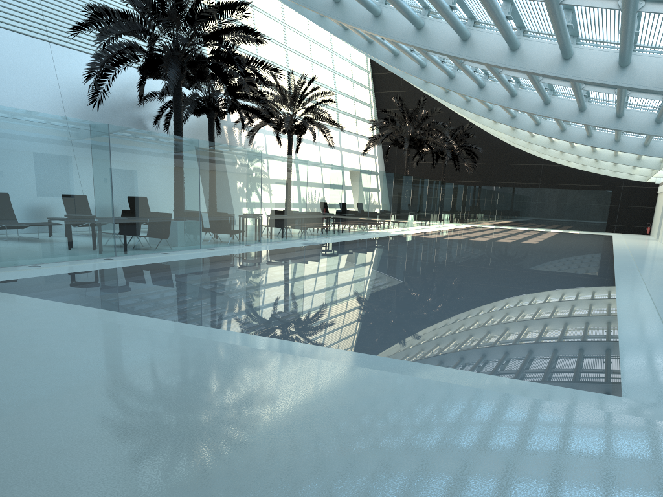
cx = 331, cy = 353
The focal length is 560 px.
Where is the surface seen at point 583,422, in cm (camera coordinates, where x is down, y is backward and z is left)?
(49, -396, -177)

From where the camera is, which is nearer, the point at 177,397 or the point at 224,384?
the point at 177,397

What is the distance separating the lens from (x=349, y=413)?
3.94 metres

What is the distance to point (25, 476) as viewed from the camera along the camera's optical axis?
2.88m

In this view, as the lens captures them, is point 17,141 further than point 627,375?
Yes

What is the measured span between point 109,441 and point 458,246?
18.1 meters

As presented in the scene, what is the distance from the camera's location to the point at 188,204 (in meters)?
13.8

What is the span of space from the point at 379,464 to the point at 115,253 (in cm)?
1045

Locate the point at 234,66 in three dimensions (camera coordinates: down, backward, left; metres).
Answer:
(-6.89, -13.57, 2.33)

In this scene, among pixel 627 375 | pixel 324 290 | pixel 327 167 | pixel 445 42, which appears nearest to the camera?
pixel 627 375

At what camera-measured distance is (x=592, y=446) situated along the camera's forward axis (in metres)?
3.58

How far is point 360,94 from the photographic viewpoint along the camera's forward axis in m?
39.9

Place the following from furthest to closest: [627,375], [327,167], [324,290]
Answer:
[327,167]
[324,290]
[627,375]

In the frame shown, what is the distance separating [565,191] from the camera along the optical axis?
37.1 m

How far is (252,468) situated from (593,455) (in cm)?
206

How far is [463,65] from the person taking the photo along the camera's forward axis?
1396 centimetres

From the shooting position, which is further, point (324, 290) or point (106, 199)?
point (106, 199)

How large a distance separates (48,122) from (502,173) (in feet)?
116

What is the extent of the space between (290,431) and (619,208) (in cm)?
3990

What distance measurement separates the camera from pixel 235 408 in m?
3.92

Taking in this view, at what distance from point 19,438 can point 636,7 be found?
8.20 meters

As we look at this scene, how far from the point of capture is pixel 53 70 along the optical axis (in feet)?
57.9

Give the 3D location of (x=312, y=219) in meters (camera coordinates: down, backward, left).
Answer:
(-4.69, -19.70, 0.67)
